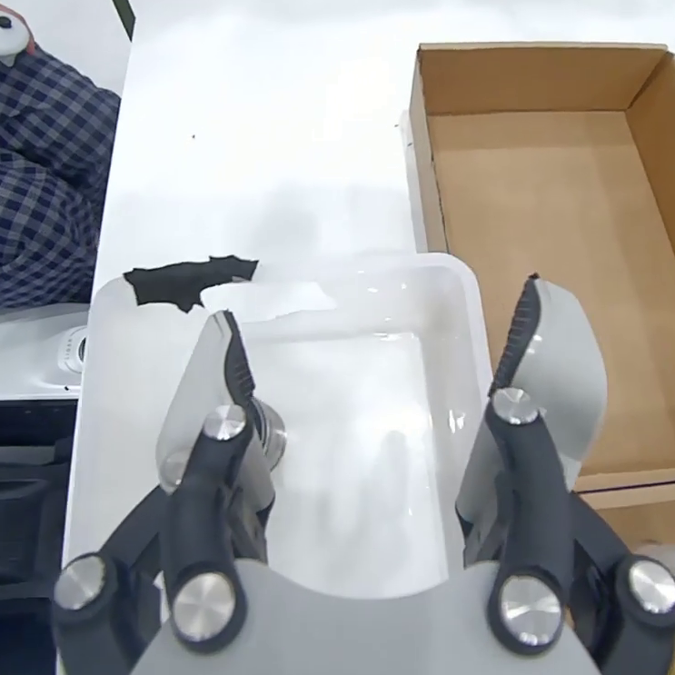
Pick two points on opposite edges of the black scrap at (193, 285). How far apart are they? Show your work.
True size: about 6.3 cm
Endpoints: (134, 294), (251, 278)
Apparent size = sqrt((251 - 134)^2 + (294 - 278)^2) = 118 px
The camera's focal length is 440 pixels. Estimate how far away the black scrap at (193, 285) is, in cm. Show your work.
Depth = focal length * true size / apparent size = 440 * 6.3 / 118 = 23.5 cm
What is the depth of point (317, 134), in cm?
37.8
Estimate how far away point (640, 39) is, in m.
0.43
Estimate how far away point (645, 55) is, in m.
0.34
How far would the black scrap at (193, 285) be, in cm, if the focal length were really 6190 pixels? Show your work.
Depth = focal length * true size / apparent size = 6190 * 6.3 / 118 = 330.5 cm
